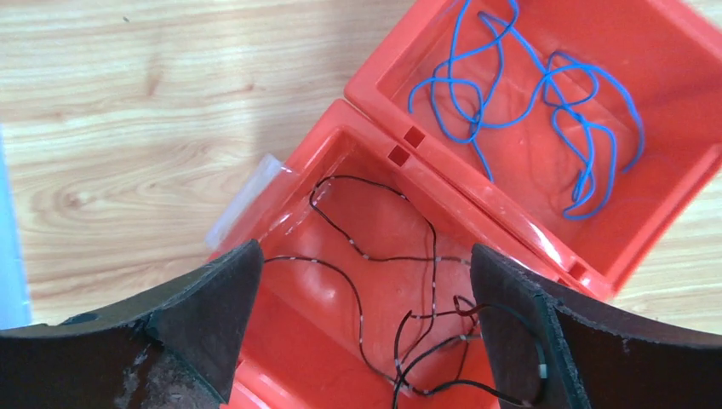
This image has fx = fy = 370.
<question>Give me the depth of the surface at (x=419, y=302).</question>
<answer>23.3 centimetres.</answer>
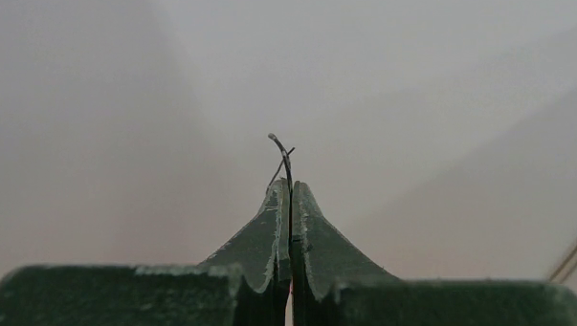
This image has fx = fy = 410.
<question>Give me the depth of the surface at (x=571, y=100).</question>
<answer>67.5 centimetres.</answer>
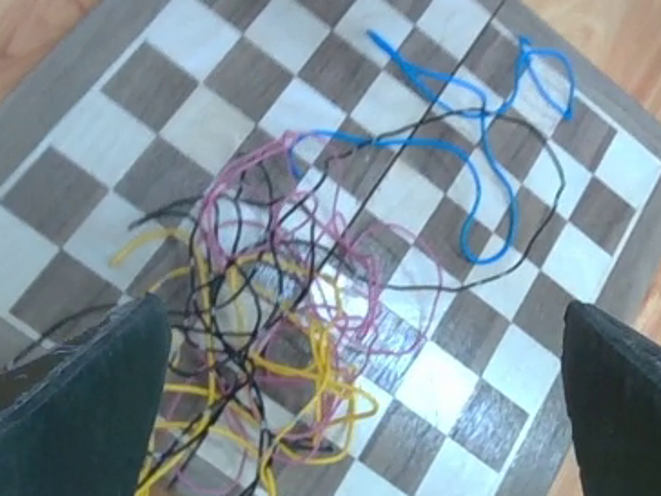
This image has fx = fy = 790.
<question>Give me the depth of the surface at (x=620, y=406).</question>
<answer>11.4 centimetres.</answer>
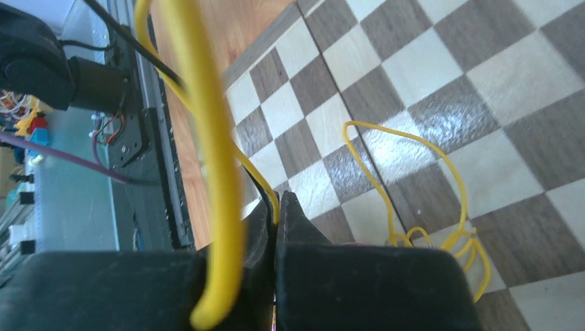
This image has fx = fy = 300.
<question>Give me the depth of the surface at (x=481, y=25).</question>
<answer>13.6 centimetres.</answer>
